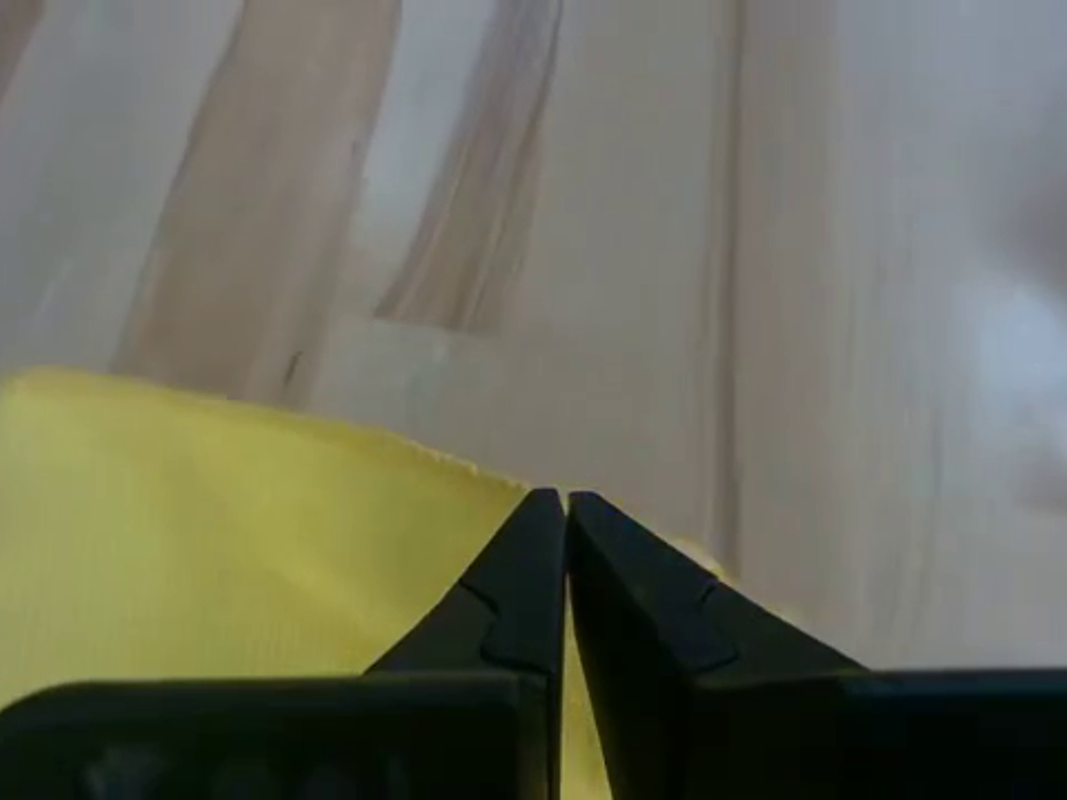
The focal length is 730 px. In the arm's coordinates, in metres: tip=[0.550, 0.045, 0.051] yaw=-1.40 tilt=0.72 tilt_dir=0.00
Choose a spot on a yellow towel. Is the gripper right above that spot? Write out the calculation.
Yellow towel: pixel (201, 536)
Where the gripper would land: (522, 565)
Gap right in the image ≈ -0.068 m
Gap up in the image ≈ 0.004 m
Image right, in the arm's axes = (cos(yaw), sin(yaw)) = (cos(-1.40), sin(-1.40)) = (0.170, -0.985)
Image up, in the arm's axes = (-sin(yaw), cos(yaw)) = (0.985, 0.170)
Move = gap right · image right + gap up · image up = -0.068 · (0.170, -0.985) + 0.004 · (0.985, 0.170) = (-0.008, 0.068) m
Goal = tip + move = (0.550, 0.045) + (-0.008, 0.068) = (0.542, 0.113) m
Length of the move = √((-0.008)² + 0.068²) = 0.068 m
Lined up (within 0.02 m)? 0.068 ≥ 0.02, so no
